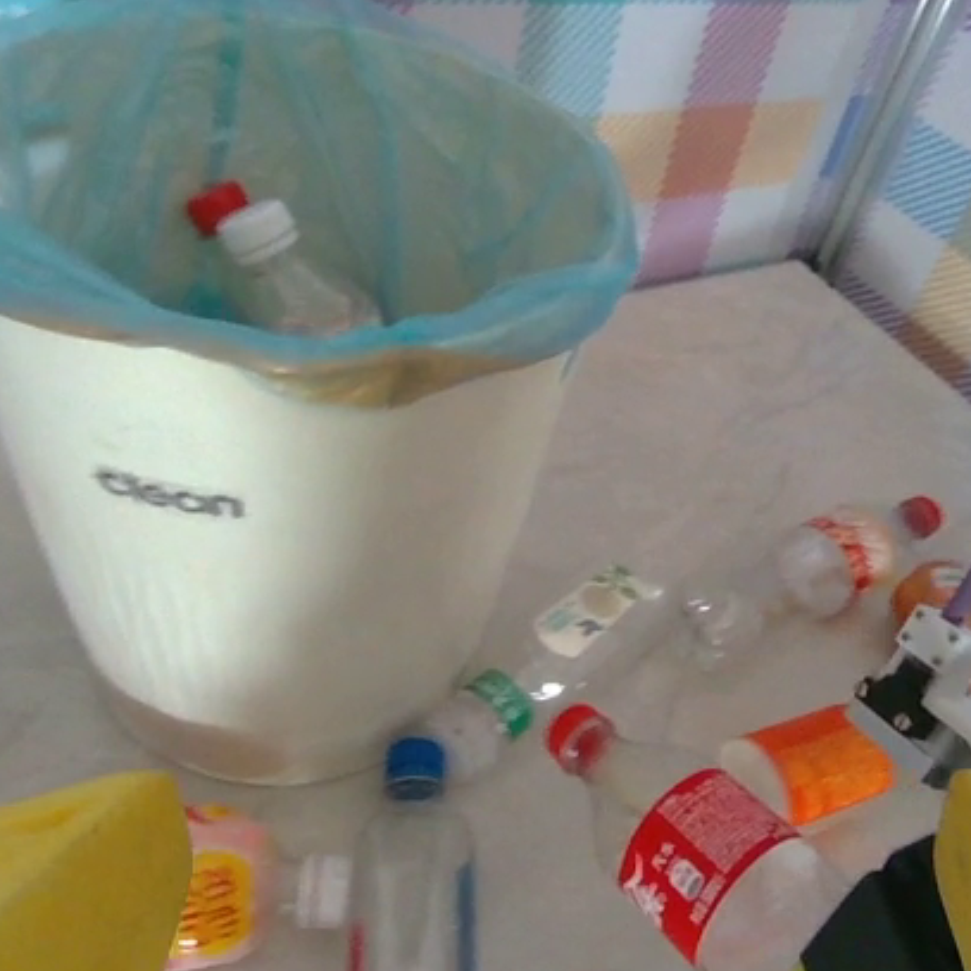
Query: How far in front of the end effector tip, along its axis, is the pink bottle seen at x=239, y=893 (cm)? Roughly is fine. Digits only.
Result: 20
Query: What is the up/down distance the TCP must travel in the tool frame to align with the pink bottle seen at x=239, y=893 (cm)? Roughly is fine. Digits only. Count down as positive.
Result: 26
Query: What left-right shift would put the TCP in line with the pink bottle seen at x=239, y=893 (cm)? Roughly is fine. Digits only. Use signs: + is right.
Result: -13
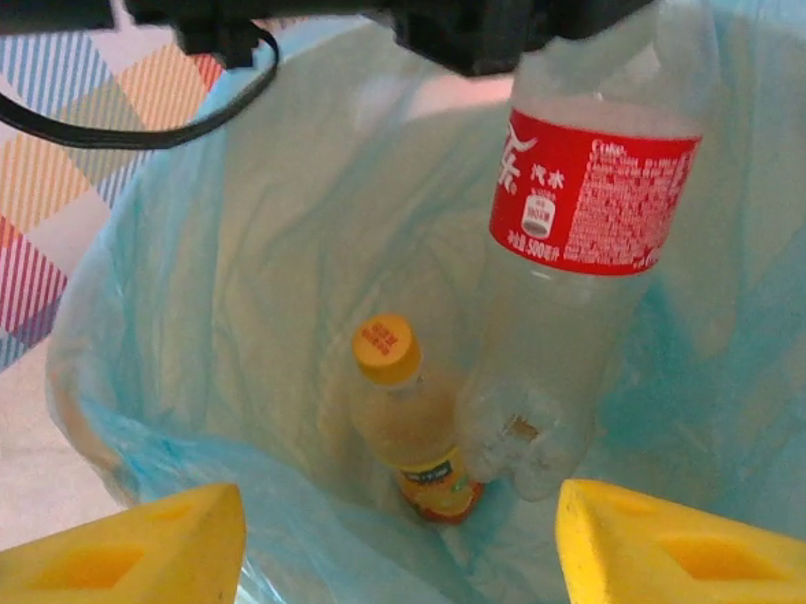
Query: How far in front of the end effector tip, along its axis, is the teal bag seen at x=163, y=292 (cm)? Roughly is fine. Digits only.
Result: 9
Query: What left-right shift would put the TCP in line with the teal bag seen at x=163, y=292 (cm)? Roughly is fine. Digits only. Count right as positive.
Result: -8
